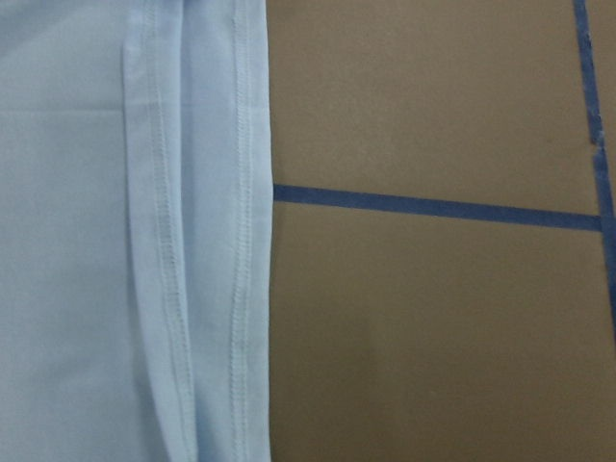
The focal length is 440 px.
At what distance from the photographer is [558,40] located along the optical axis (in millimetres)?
306

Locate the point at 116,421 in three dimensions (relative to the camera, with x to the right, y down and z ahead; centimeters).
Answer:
(-9.0, 8.9, 20.7)

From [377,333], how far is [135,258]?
5.20 inches

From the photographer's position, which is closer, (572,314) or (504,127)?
(572,314)

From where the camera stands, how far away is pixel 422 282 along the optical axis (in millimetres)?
247

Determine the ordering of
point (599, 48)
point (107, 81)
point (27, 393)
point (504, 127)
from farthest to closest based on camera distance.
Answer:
point (599, 48) > point (504, 127) > point (107, 81) > point (27, 393)

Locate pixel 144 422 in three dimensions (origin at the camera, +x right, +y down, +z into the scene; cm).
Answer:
(-7.7, 9.0, 20.9)

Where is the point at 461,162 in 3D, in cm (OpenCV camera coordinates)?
(9.3, -4.1, 27.0)

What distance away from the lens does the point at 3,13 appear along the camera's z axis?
0.253 meters

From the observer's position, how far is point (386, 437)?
22.4 centimetres

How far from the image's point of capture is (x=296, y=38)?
0.278m

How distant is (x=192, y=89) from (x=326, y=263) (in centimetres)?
12.6

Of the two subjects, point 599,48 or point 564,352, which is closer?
point 564,352

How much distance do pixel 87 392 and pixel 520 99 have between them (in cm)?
30.1

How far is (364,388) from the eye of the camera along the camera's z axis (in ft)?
0.751

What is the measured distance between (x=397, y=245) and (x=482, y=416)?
0.099 metres

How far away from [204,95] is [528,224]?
8.08 inches

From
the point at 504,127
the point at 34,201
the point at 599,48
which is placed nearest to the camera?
the point at 34,201

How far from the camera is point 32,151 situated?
0.771 feet

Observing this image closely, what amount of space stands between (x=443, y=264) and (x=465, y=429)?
0.285 feet

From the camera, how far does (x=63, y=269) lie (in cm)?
22.2

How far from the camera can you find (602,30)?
31.4 centimetres
